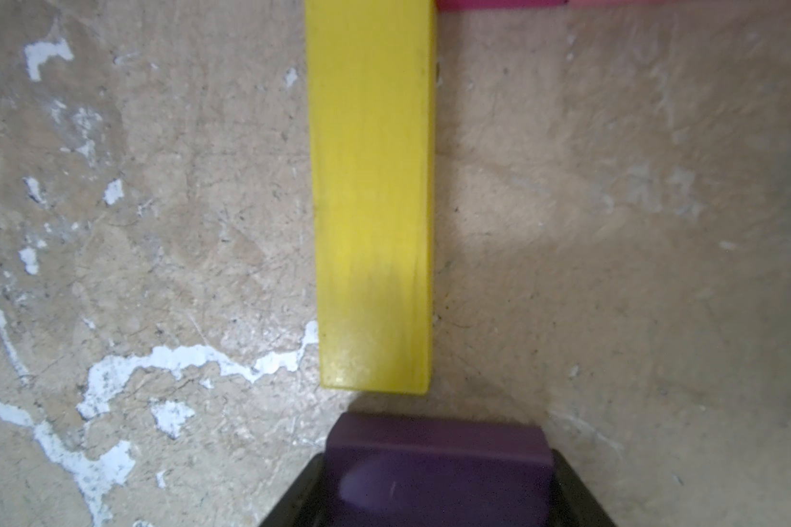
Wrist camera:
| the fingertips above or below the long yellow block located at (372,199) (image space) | below |
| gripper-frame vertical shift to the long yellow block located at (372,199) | up by 7.1 cm |
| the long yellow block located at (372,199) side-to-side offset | left by 1.5 cm |
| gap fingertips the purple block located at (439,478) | 1.2 cm |
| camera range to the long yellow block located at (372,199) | 7.7 cm |
